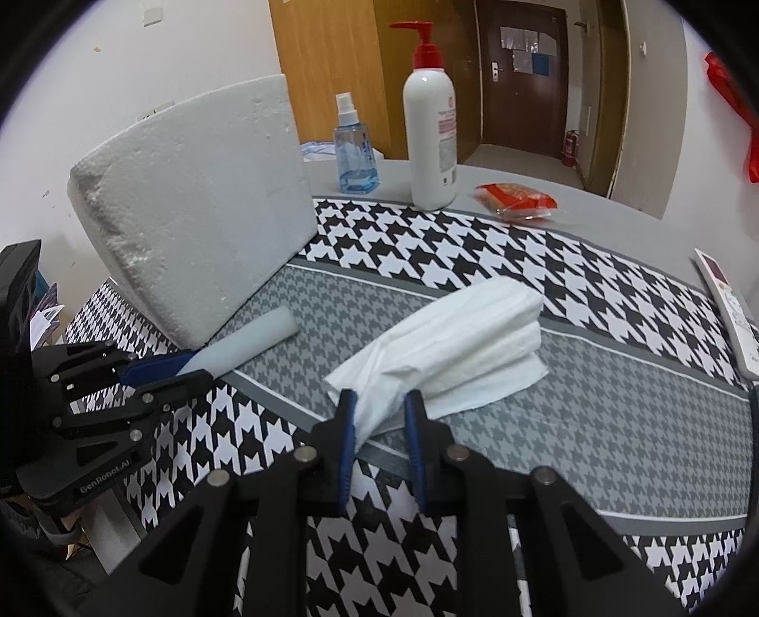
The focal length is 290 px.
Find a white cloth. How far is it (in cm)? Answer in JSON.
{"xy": [467, 350], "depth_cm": 13.1}
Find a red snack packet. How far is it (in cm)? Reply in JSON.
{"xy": [515, 202], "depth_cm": 23.5}
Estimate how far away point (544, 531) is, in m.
0.046
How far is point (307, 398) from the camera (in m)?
0.153
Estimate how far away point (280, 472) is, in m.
0.068
